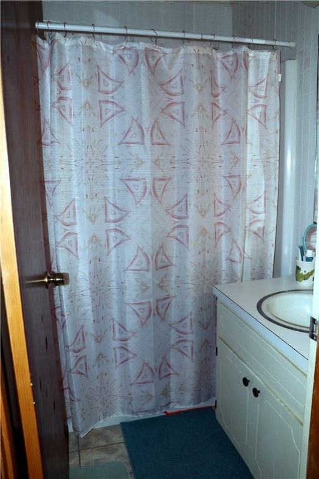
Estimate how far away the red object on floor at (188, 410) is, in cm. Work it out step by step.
Endpoints: (164, 413), (215, 407)
Actual size ≈ 28.9 cm
Size in the image = √((215 − 164)² + (413 − 407)²) = 51 px
Focal length ≈ 380 px
Depth = focal length × actual size ÷ size in the image = 380 × 28.9 ÷ 51 = 215.3 cm
